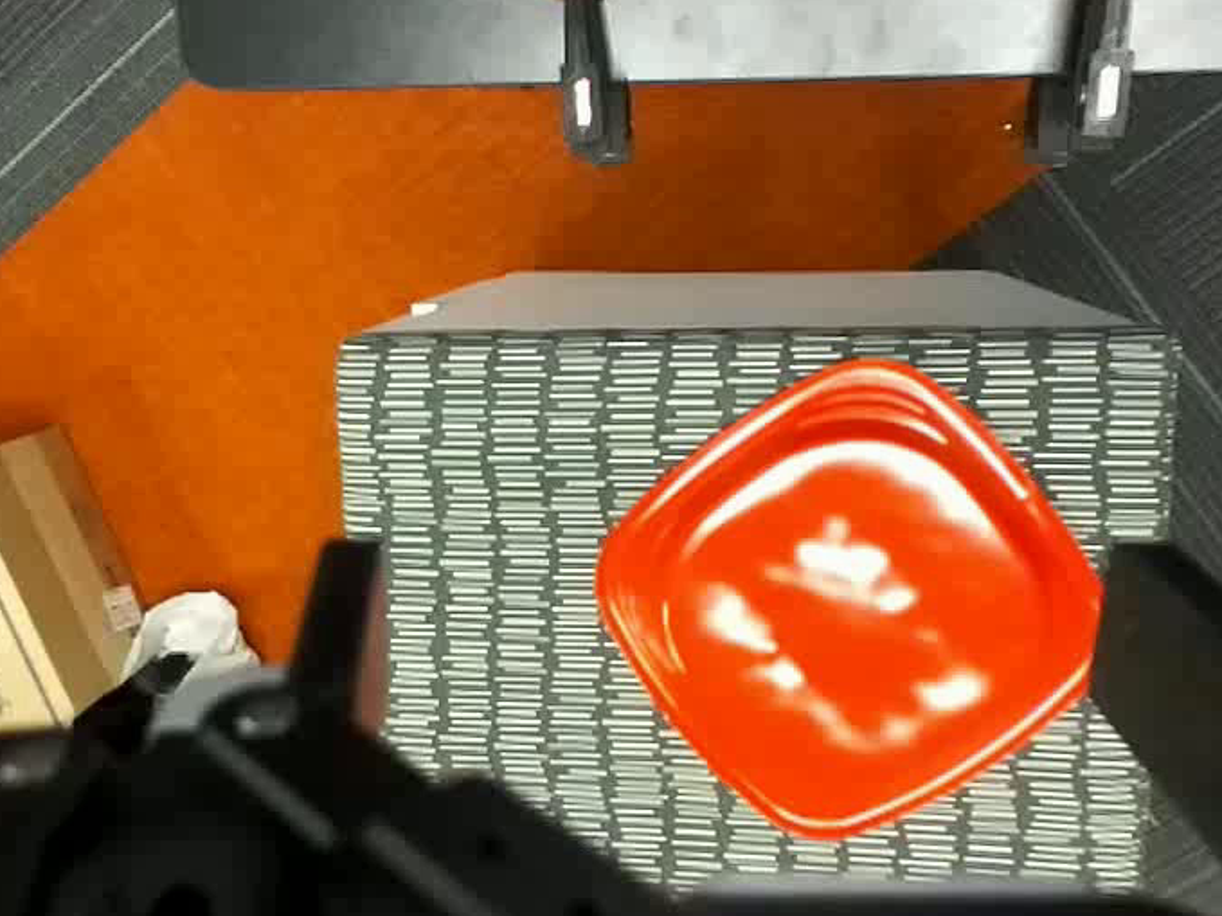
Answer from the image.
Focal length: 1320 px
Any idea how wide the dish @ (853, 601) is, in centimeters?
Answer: 25.9 cm
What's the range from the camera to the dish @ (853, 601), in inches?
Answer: 30.6 in
